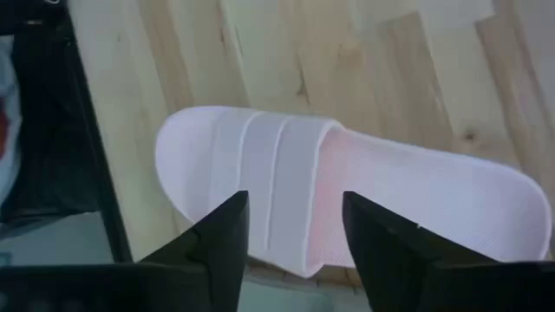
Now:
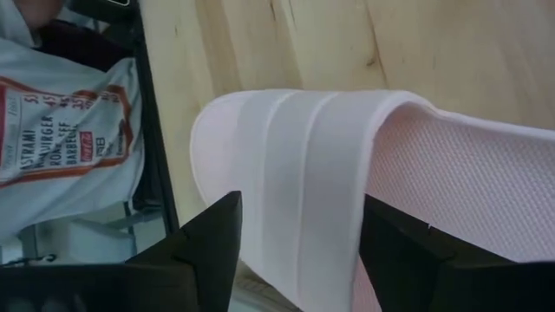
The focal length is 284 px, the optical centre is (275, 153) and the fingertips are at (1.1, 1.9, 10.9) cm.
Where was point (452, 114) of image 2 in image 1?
[356, 134]
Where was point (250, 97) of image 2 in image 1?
[221, 113]
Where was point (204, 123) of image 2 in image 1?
[170, 131]
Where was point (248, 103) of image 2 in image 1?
[220, 118]
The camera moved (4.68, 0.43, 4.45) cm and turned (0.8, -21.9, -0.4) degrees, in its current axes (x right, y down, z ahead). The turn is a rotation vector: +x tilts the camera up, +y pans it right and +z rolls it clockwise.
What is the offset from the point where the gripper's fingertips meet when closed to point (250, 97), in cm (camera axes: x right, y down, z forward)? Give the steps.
In image 1: (221, 113)
Lens distortion: small
Without the rotation = (221, 113) rotated by (-0.8, 21.9, 0.4) degrees = (331, 117)
Disparity in x = 331 − 250 = 81 px
Pixels from centre = 331 − 275 = 56 px
Depth = (focal length × move right − pixels from centre × move ahead) ÷ disparity = (284 × 4.68 − 56 × 4.45) ÷ 81 = (1329.12 − 249.2) ÷ 81 = 1079.92 ÷ 81 = 13.3 cm
Right of the camera = (x − centre x) × depth ÷ focal length = (250 − 275) × 13.3 ÷ 284 = -1.2 cm
Down from the camera = (y − centre y) × depth ÷ focal length = (97 − 153) × 13.3 ÷ 284 = -2.6 cm
From the fingertips = (right, down, depth) − fingertips = (-1.2, -2.6, 13.3) − (1.1, 1.9, 10.9) = (-2.3, -4.5, 2.4) cm
Between the fingers? no
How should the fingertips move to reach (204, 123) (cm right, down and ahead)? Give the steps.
In image 1: (170, 131)
Lens distortion: small
Without the rotation = (170, 131) rotated by (-0.8, 21.9, 0.4) degrees = (283, 136)
Disparity in x = 283 − 204 = 79 px
Pixels from centre = 283 − 275 = 8 px
Depth = (focal length × move right − pixels from centre × move ahead) ÷ disparity = (284 × 4.68 − 8 × 4.45) ÷ 79 = (1329.12 − 35.6) ÷ 79 = 1293.52 ÷ 79 = 16.4 cm
Right of the camera = (x − centre x) × depth ÷ focal length = (204 − 275) × 16.4 ÷ 284 = -4.1 cm
Down from the camera = (y − centre y) × depth ÷ focal length = (123 − 153) × 16.4 ÷ 284 = -1.7 cm
From the fingertips = (right, down, depth) − fingertips = (-4.1, -1.7, 16.4) − (1.1, 1.9, 10.9) = (-5.2, -3.6, 5.5) cm
Between the fingers? no
